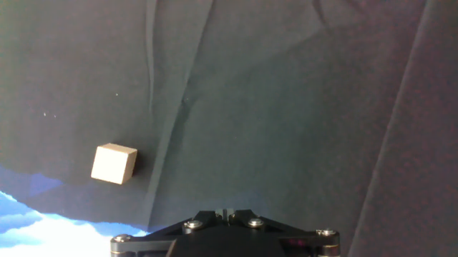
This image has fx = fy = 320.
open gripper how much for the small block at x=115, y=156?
Approx. 3.8 centimeters.
